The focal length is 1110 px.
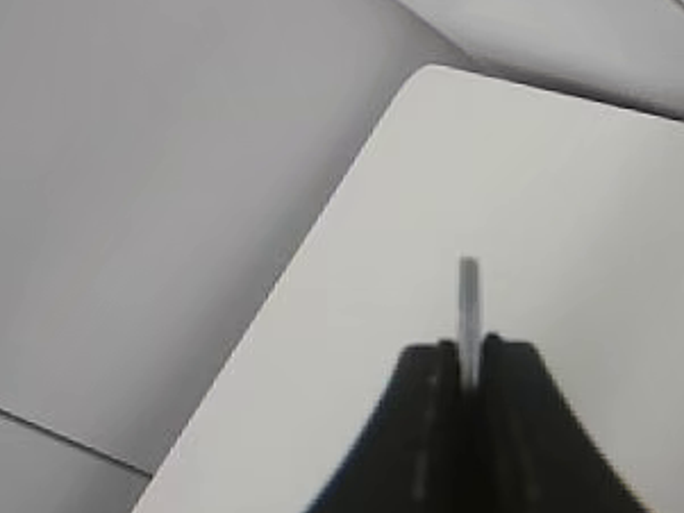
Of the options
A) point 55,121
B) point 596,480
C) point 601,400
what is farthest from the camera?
point 55,121

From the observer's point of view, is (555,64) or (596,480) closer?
(596,480)

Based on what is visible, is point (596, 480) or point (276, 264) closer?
point (596, 480)

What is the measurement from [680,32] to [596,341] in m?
0.133

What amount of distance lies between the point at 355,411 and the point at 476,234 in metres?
0.112

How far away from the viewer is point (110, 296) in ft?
2.543

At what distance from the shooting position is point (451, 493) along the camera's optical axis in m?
0.092

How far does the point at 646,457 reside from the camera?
39.0cm

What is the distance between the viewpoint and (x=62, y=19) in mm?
704

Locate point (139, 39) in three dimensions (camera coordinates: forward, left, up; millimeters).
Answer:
(721, 127, 138)

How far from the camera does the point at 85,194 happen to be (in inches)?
29.37

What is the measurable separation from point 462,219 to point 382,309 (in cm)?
6.9

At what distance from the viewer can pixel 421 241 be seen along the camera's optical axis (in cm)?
62.5

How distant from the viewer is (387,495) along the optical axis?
0.287 feet

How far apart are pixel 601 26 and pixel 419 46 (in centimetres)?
34.3

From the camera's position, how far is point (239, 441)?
2.289ft

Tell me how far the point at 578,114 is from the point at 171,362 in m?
0.376

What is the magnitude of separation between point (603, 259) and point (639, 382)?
0.074 metres

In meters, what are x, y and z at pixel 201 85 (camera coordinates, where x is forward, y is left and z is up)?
(0.743, 0.092, 0.113)

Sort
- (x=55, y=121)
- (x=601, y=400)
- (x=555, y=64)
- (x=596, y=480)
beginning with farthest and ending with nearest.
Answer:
(x=55, y=121) > (x=555, y=64) > (x=601, y=400) > (x=596, y=480)

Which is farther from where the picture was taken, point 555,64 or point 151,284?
point 151,284

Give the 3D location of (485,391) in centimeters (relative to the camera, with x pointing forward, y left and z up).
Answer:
(10.4, -1.3, -1.3)

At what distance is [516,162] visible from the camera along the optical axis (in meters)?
0.577
